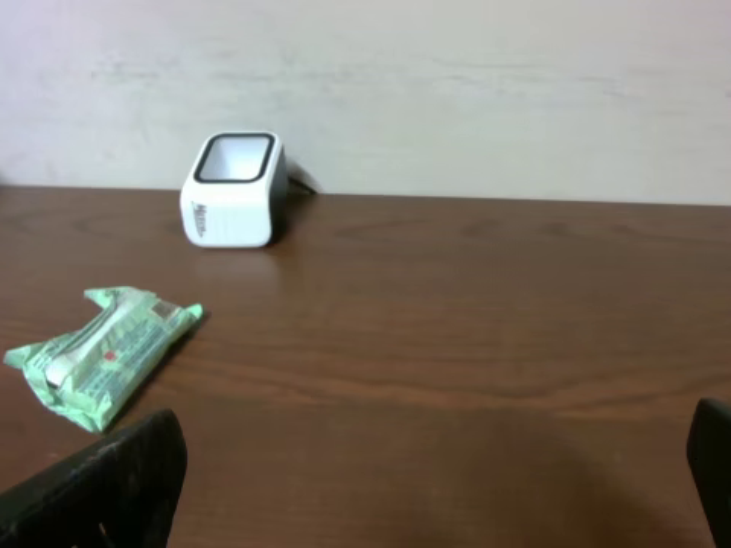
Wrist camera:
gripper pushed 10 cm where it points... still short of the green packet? yes
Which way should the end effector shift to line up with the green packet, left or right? left
